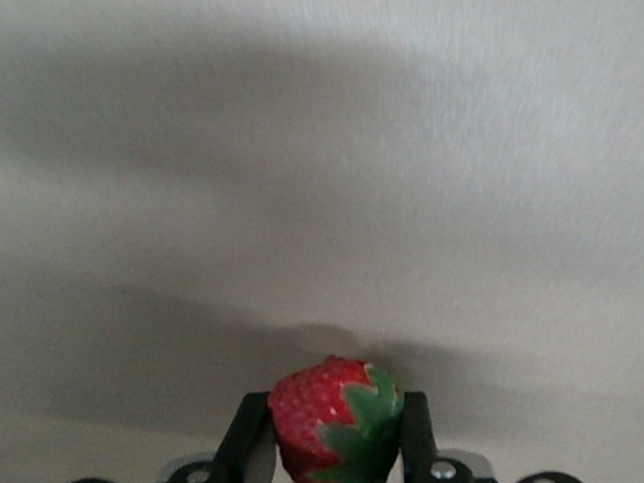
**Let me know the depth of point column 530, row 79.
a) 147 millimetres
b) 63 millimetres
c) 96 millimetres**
a) 147 millimetres

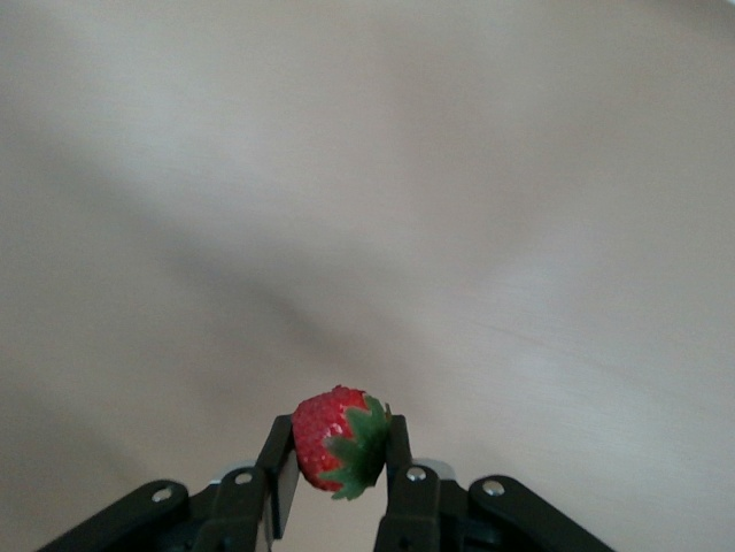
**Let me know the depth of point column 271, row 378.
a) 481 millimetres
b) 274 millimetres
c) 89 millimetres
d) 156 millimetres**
b) 274 millimetres

